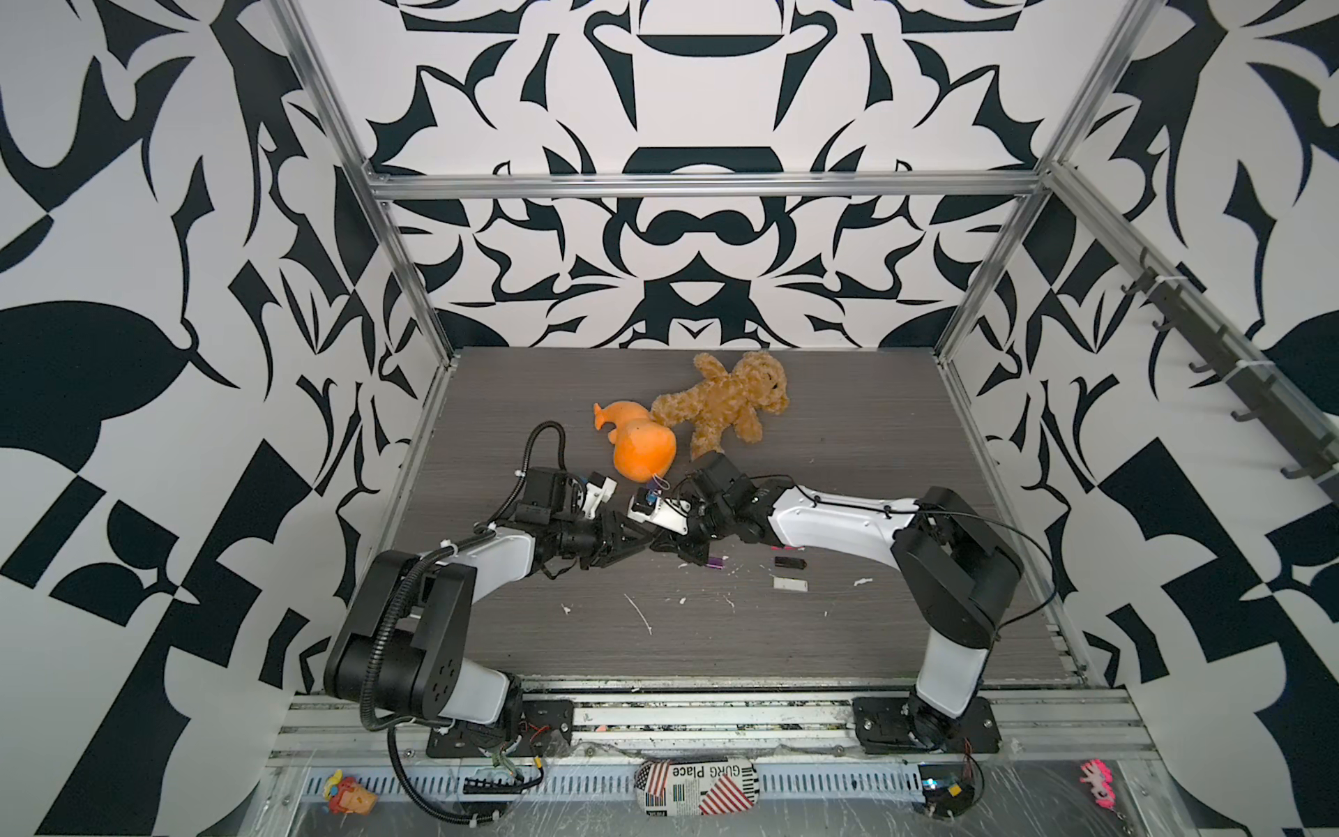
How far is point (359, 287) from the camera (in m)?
0.94
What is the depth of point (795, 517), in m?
0.62
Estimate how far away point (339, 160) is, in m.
0.89
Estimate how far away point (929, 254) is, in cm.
107.5
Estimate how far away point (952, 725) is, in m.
0.64
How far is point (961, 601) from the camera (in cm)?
47.5
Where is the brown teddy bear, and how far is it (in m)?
(737, 395), 1.061 m
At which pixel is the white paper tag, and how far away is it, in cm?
(802, 585), 88.5 cm
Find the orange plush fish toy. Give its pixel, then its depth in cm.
(646, 448), 96.2 cm
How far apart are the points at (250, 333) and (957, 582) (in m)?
0.90
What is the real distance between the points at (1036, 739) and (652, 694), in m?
0.55
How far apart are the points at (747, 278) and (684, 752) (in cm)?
86.2
